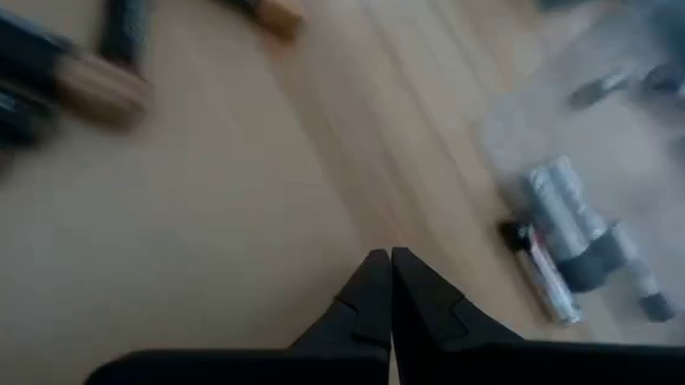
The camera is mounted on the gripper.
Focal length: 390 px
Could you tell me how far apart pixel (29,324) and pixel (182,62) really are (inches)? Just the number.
3
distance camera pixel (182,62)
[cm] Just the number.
11
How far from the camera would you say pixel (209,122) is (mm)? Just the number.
112
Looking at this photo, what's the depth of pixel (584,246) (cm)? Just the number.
14
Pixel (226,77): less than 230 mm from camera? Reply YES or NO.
YES
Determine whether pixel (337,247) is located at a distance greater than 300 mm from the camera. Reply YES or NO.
NO
